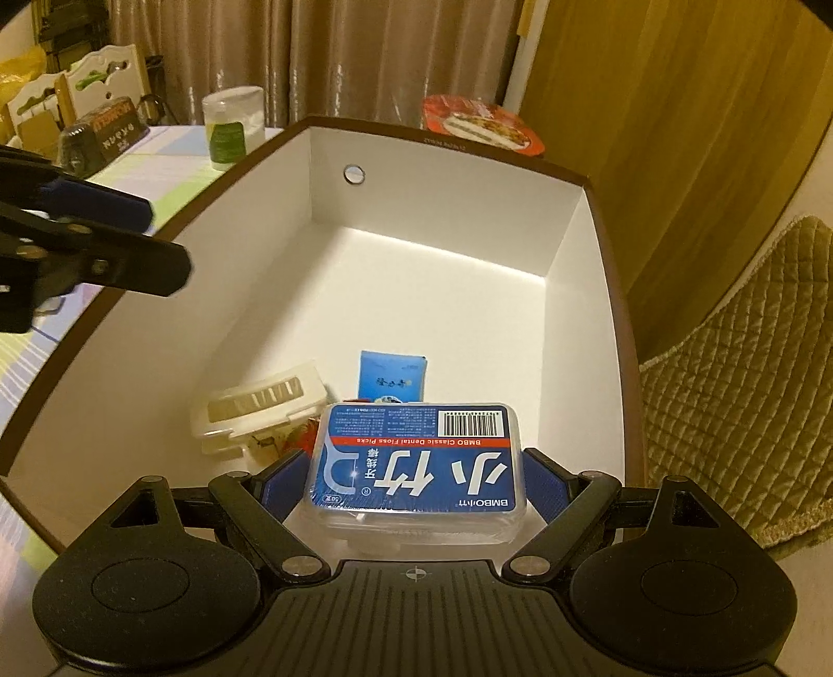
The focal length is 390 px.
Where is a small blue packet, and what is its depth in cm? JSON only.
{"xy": [391, 375], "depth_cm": 26.6}
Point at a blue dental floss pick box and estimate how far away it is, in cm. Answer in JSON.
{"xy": [416, 459], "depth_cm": 12.9}
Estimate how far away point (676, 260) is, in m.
0.570
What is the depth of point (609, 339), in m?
0.178
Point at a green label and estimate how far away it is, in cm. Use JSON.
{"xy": [231, 127], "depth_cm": 38.1}
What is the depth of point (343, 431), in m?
0.137
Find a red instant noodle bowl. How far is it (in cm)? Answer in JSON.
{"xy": [481, 124], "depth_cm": 36.8}
